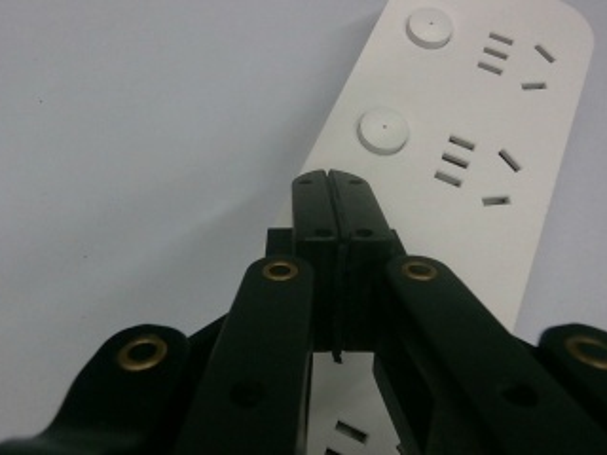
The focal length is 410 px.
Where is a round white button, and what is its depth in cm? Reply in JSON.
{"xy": [384, 129], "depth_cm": 12.1}
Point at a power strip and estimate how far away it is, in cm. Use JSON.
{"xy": [473, 133], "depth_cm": 12.3}
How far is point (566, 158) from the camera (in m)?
0.155
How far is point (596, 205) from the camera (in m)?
0.149
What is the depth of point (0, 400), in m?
0.125
